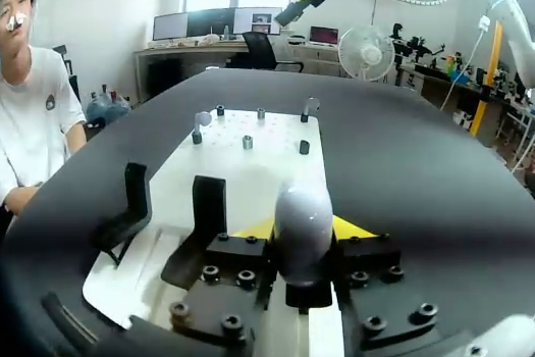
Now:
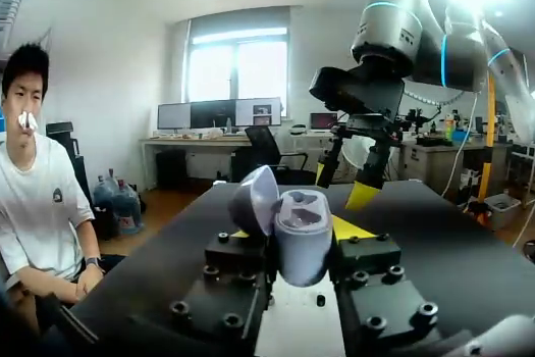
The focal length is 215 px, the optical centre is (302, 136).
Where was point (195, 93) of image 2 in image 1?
[193, 3]
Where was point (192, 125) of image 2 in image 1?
[188, 34]
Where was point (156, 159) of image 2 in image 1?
[149, 70]
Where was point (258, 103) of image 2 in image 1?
[258, 12]
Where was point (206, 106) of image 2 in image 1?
[204, 15]
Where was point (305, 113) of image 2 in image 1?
[305, 26]
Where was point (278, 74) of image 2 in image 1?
out of view
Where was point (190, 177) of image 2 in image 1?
hidden
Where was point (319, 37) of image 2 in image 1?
out of view
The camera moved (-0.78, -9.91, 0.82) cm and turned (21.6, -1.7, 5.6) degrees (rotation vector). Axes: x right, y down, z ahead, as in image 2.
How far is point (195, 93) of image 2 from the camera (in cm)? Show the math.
In image 1: (193, 3)
Lens distortion: too large to triangulate
Depth by eye ≈ 291.8 cm
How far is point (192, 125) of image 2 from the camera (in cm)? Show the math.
In image 1: (188, 34)
Lens distortion: too large to triangulate
Depth by eye ≈ 254.0 cm
